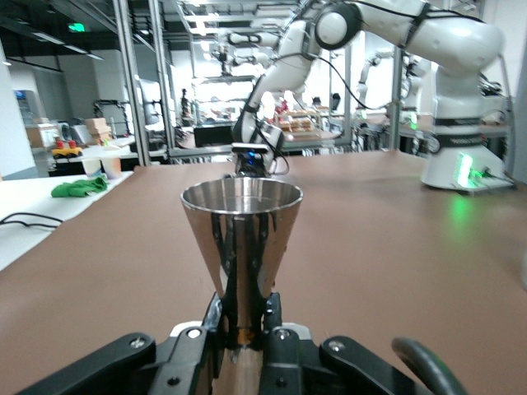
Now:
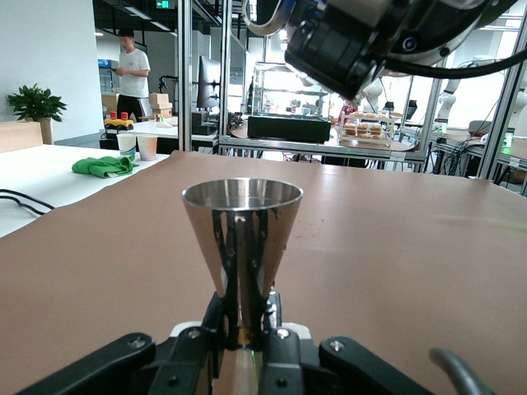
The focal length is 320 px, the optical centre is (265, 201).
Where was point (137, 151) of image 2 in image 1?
[102, 172]
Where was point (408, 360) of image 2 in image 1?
[344, 252]
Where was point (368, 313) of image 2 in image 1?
[319, 237]
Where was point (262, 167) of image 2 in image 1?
[218, 170]
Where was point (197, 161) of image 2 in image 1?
[161, 173]
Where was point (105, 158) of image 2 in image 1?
[79, 181]
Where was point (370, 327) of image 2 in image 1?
[321, 243]
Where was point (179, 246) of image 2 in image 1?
[179, 227]
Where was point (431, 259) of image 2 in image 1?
[356, 205]
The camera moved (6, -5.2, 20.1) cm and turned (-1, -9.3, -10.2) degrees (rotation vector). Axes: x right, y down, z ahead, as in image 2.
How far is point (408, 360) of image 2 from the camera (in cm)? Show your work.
Match in image 1: (344, 252)
Lens distortion: small
Without the rotation = (344, 252) rotated by (1, 9.3, 10.2) degrees = (391, 267)
Shift in y = 267 - 360 = -93 px
Pixels from centre = 267 - 201 = 66 px
Depth = (focal length * move down - pixels from centre * move ahead) / shift = (320 * (-5.2) - 66 * 20.1) / (-93) = (-1664 - 1326.6) / (-93) = -2990.6 / (-93) = 32.2 cm
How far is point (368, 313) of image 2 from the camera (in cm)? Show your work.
Match in image 1: (319, 237)
Lens distortion: small
Without the rotation = (319, 237) rotated by (1, 9.3, 10.2) degrees = (367, 247)
Shift in y = 247 - 313 = -66 px
Pixels from centre = 247 - 201 = 46 px
Depth = (focal length * move down - pixels from centre * move ahead) / shift = (320 * (-5.2) - 46 * 20.1) / (-66) = (-1664 - 924.6) / (-66) = -2588.6 / (-66) = 39.2 cm
